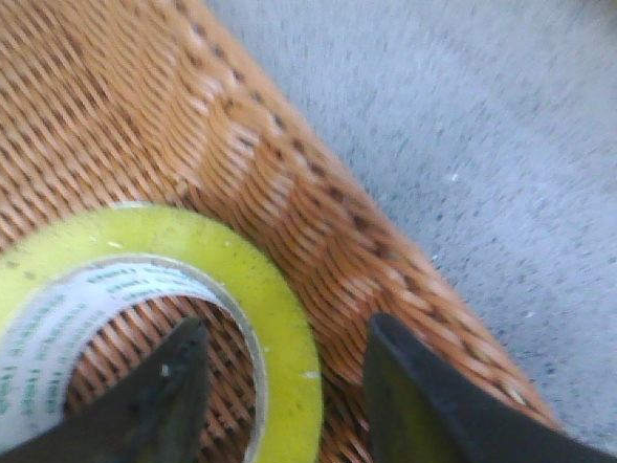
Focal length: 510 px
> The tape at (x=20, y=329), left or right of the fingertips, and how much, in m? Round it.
Left by 0.08m.
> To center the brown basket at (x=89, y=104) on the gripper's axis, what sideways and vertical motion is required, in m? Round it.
Left by 0.08m, up by 0.04m.
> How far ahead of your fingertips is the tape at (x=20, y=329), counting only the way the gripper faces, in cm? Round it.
About 4cm.
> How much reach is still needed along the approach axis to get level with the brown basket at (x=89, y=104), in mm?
About 136mm.
